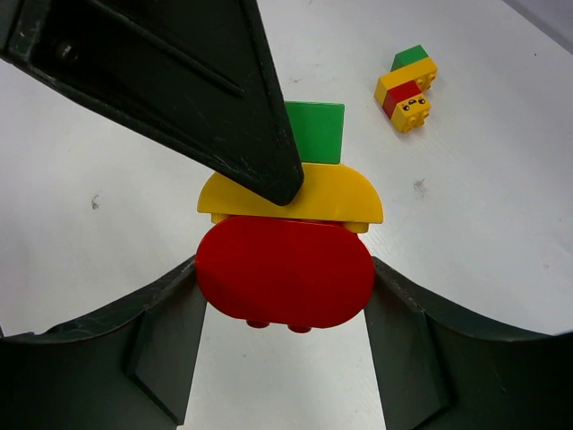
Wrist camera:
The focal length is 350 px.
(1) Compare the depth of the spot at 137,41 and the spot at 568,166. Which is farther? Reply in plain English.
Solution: The spot at 568,166 lies farther out.
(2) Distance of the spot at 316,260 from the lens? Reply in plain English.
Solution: Looks like 0.121 m.
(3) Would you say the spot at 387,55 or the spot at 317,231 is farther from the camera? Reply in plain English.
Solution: The spot at 387,55 lies farther out.
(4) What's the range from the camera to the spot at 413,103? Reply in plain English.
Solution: I'd say 0.368 m.
